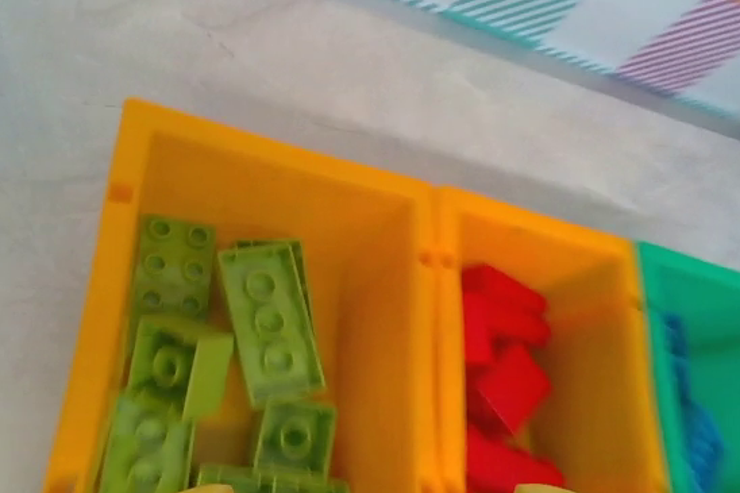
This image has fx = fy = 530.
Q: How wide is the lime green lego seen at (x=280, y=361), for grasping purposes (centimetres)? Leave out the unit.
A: 3.2
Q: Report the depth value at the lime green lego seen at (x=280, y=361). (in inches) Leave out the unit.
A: 8.6
